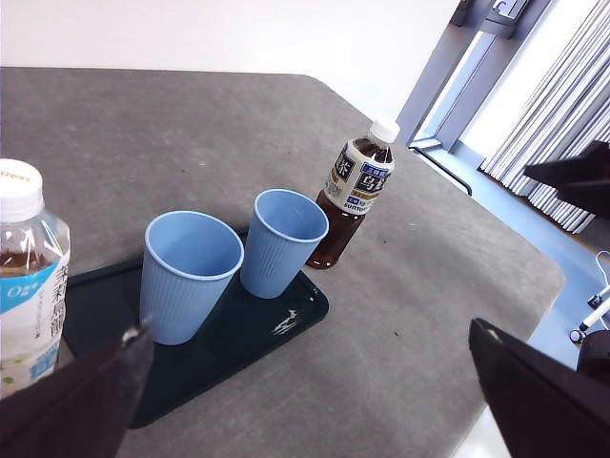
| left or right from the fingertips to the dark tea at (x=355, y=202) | Right. |
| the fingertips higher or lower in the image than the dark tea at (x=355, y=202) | Lower. |
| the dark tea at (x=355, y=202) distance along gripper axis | 393 mm. |
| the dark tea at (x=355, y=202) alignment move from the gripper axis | 50 mm right / 80 mm down. |
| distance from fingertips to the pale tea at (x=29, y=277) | 175 mm. |
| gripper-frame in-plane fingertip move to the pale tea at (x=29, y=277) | 145 mm left / 29 mm down. |
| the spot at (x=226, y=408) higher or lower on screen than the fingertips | Lower. |
